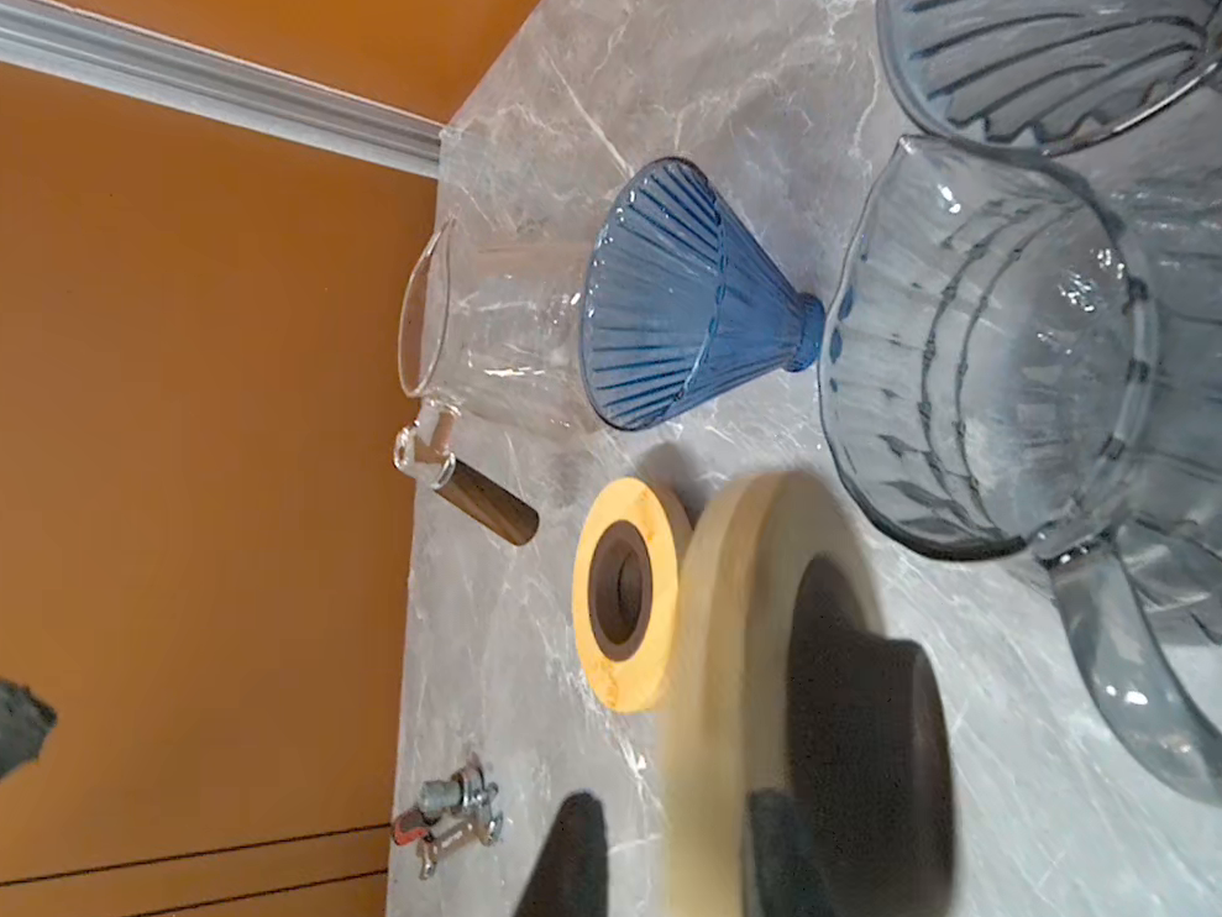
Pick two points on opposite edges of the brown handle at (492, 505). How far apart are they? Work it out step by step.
Actual size ≈ 5.8 cm
Edges: (447, 475), (534, 533)
Size in the image = sqrt((534 - 447)^2 + (533 - 475)^2) = 105 px
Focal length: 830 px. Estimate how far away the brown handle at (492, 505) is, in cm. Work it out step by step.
Distance = focal length * actual size / size in the image = 830 * 5.8 / 105 = 45.8 cm
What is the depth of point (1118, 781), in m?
0.220
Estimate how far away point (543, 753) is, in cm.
48.9
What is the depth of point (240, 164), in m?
0.790
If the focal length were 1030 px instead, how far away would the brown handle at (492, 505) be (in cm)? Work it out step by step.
Distance = focal length * actual size / size in the image = 1030 * 5.8 / 105 = 56.9 cm
